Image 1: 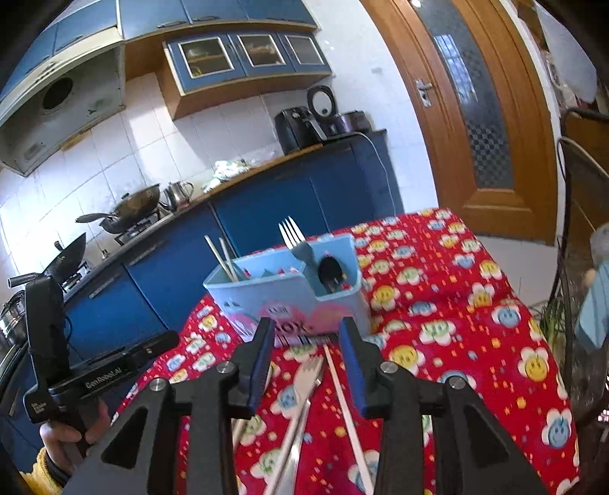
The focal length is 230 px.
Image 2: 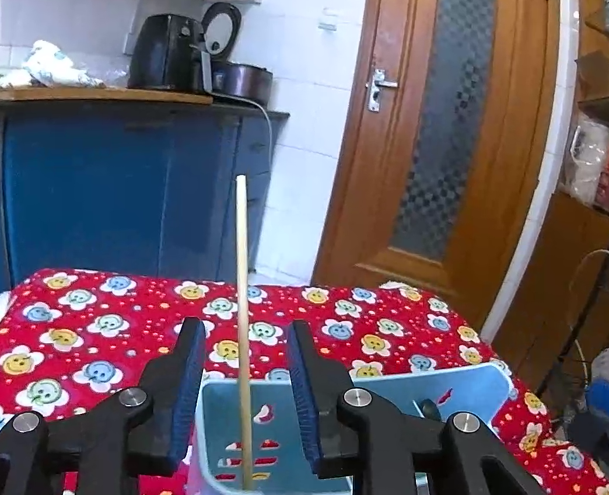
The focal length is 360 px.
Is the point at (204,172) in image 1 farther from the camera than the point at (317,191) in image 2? No.
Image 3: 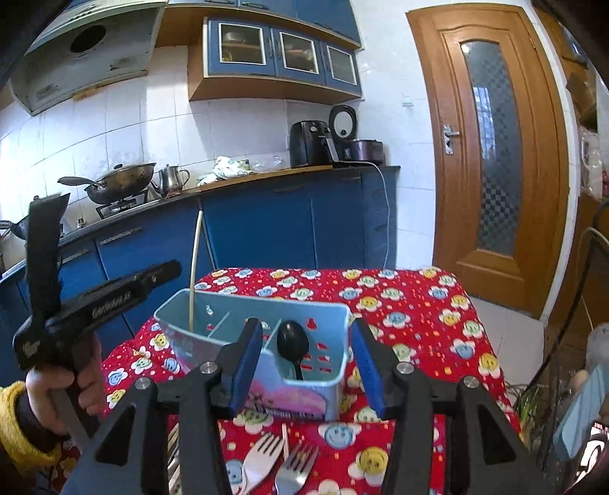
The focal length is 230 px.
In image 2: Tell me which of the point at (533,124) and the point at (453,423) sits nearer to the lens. The point at (453,423).
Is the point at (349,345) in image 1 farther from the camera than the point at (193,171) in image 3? No.
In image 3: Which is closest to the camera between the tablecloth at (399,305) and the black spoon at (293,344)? The black spoon.
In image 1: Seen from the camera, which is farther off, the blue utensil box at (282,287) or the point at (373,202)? The point at (373,202).
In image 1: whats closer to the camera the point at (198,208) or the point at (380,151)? The point at (198,208).
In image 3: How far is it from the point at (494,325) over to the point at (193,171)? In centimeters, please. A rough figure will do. About 184 centimeters.
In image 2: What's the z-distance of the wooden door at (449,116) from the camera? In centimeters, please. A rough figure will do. About 131 centimeters.
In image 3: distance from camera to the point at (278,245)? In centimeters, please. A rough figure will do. About 93 centimeters.
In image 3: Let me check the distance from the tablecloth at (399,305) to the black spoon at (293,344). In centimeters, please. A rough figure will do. About 22 centimeters.
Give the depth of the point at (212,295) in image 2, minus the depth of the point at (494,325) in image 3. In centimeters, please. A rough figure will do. -53 centimeters.
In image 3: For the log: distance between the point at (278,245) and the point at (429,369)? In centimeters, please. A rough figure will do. About 78 centimeters.
